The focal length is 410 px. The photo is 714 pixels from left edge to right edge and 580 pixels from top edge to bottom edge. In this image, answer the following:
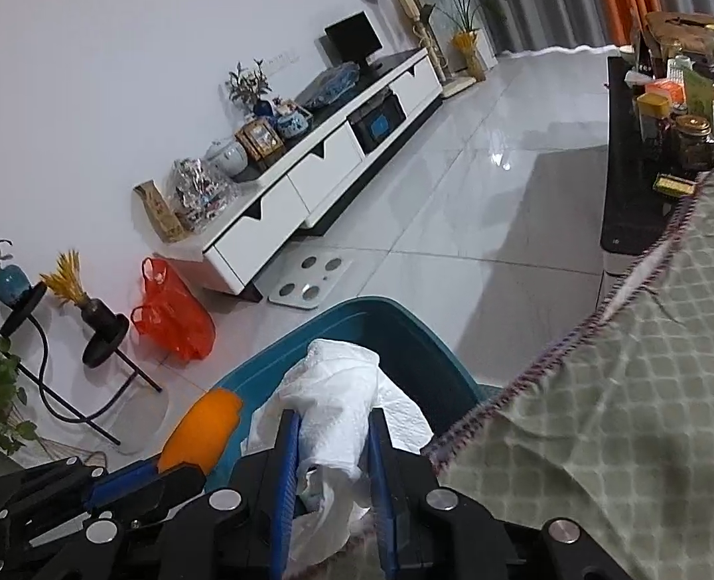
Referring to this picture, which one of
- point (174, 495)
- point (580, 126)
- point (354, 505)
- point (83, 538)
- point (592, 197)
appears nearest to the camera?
point (83, 538)

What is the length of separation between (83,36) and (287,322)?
59.80 inches

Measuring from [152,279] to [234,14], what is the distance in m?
1.417

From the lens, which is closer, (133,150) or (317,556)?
(317,556)

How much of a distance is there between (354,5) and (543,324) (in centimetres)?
242.1

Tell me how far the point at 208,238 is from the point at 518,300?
1115 millimetres

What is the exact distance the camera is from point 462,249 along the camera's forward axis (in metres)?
1.412

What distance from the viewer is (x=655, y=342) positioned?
0.137 m

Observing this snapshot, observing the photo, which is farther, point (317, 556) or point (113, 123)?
point (113, 123)

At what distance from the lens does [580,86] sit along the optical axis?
6.570 ft

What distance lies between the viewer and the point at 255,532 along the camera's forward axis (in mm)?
66

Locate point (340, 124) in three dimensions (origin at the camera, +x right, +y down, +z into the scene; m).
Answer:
(-0.068, -0.794, 1.842)

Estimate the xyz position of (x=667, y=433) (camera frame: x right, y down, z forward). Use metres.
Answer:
(0.113, 0.048, 0.108)

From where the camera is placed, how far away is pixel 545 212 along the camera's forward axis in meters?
1.364

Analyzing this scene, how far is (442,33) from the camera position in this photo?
8.385ft

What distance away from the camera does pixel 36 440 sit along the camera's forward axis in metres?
1.110

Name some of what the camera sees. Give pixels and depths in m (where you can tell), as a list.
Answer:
- orange plastic bag (172, 319): 1.468 m
- grey patterned cloth (699, 393)
- blue bin (401, 326): 0.319 m
- peel (202, 426): 0.176 m
- crumpled white tissue (336, 393): 0.114 m

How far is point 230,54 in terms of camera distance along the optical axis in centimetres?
170.7
